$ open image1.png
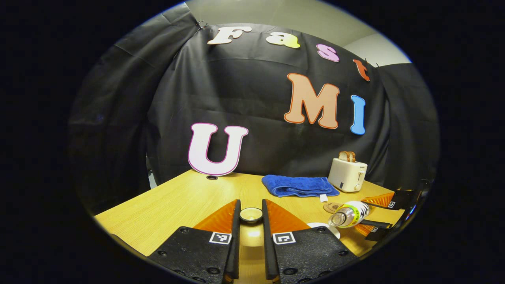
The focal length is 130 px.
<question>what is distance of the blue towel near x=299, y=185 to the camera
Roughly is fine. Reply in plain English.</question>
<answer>In this image, the depth of the blue towel near x=299, y=185 is roughly 18 inches.</answer>
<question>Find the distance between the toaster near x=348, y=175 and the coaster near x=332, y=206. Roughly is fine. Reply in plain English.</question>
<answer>Measured point to point, the toaster near x=348, y=175 and the coaster near x=332, y=206 are 8 inches apart.</answer>
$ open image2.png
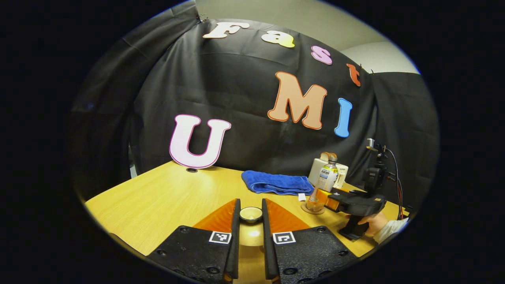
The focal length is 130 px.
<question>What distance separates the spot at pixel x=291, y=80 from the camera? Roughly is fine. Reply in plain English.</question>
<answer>Along the camera's viewing axis, the spot at pixel x=291, y=80 is 23 inches out.</answer>
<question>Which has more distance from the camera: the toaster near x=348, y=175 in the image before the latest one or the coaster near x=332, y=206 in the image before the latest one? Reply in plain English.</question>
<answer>From the camera's viewpoint, the farther of the coaster near x=332, y=206 in the image before the latest one and the toaster near x=348, y=175 in the image before the latest one is the toaster.</answer>
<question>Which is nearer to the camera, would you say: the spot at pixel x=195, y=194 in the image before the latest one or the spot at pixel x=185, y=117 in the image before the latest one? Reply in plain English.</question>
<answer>When the spot at pixel x=195, y=194 in the image before the latest one and the spot at pixel x=185, y=117 in the image before the latest one are compared by distance to the camera, the closer is the spot at pixel x=195, y=194 in the image before the latest one.</answer>
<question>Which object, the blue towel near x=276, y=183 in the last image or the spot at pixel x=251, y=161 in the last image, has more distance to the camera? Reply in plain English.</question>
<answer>Between the blue towel near x=276, y=183 in the last image and the spot at pixel x=251, y=161 in the last image, the more distant from the lens is the spot at pixel x=251, y=161 in the last image.</answer>
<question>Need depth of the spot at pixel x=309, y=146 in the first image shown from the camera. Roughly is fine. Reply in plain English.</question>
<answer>Along the camera's viewing axis, the spot at pixel x=309, y=146 in the first image shown is 25 inches out.</answer>
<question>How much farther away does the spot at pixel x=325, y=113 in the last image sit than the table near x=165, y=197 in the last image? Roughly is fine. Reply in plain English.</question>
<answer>The depth offset of the spot at pixel x=325, y=113 in the last image relative to the table near x=165, y=197 in the last image is 16 inches.</answer>
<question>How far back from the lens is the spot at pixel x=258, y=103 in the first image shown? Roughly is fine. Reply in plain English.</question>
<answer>Relative to the camera, the spot at pixel x=258, y=103 in the first image shown sits at a depth of 24 inches.</answer>
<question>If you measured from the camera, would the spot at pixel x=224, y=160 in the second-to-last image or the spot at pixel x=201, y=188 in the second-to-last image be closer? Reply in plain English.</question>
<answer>Of the spot at pixel x=201, y=188 in the second-to-last image and the spot at pixel x=224, y=160 in the second-to-last image, the one nearer the lens is the spot at pixel x=201, y=188 in the second-to-last image.</answer>
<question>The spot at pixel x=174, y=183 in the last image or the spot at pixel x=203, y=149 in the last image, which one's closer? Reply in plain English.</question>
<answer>From the camera's viewpoint, the closer of the spot at pixel x=203, y=149 in the last image and the spot at pixel x=174, y=183 in the last image is the spot at pixel x=174, y=183 in the last image.</answer>
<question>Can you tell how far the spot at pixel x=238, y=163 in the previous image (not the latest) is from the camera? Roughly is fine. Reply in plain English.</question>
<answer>Judging by eye, the spot at pixel x=238, y=163 in the previous image (not the latest) is 26 inches from the camera.</answer>
